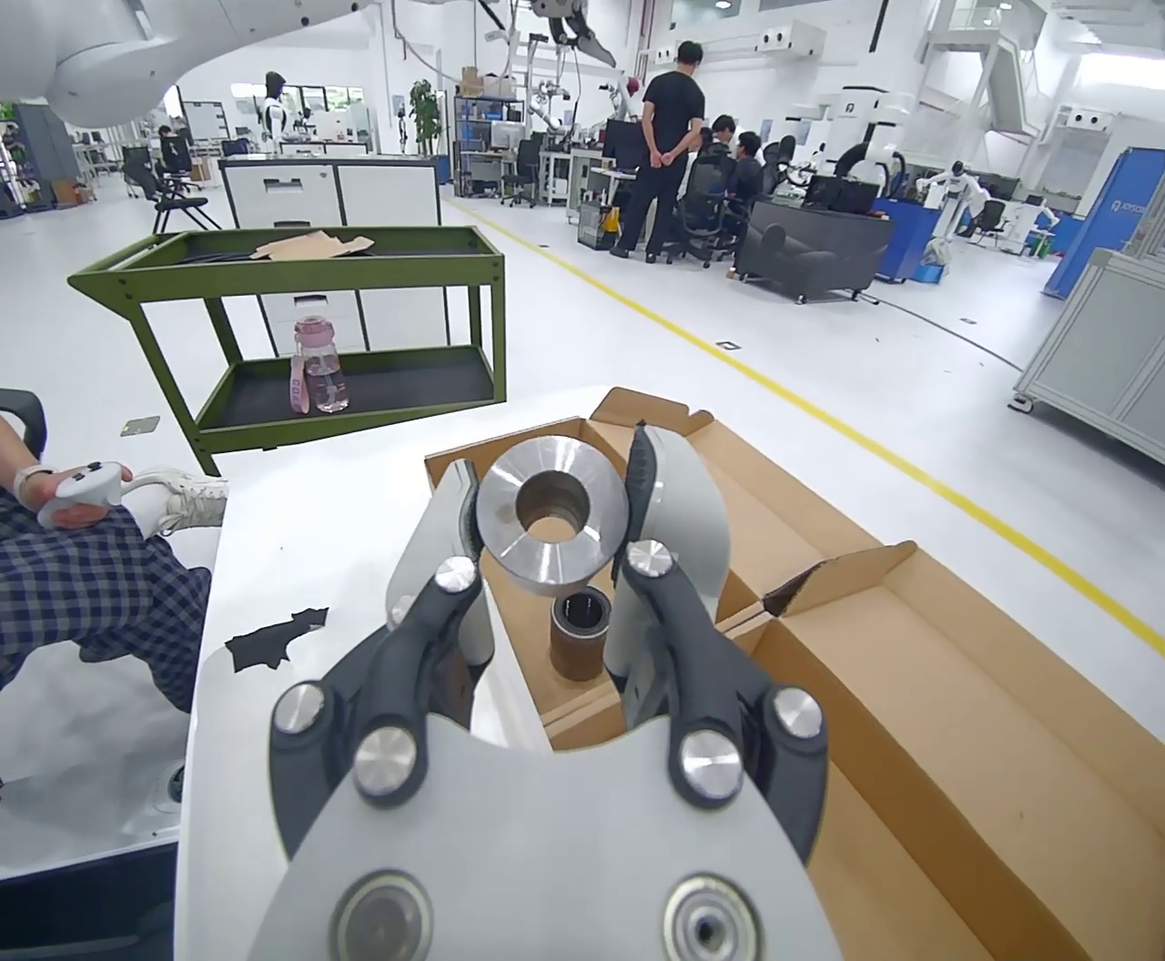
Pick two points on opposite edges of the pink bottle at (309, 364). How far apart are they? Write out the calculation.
Real size ~ 10.4 cm
Edge pixels: (291, 364), (339, 364)
Size in pixels = 339 - 291 = 48 px
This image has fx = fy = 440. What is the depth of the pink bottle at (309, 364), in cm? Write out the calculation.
Distance from the camera = focal length * real size / size in pixels = 440 * 10.4 / 48 = 95.3 cm
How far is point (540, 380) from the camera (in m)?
2.075
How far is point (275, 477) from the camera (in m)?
0.573
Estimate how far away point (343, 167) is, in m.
1.507
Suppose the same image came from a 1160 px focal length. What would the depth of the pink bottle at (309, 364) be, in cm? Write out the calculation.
Distance from the camera = focal length * real size / size in pixels = 1160 * 10.4 / 48 = 251.3 cm
